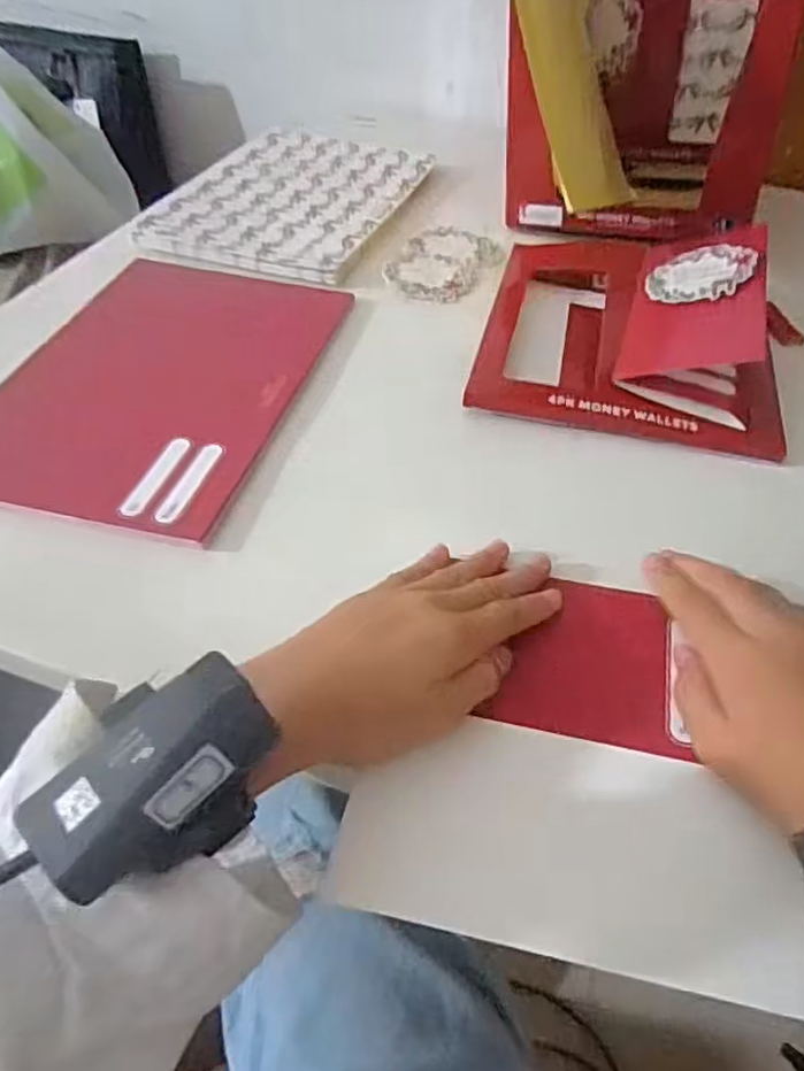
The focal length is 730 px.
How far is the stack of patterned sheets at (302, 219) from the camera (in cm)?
65.1
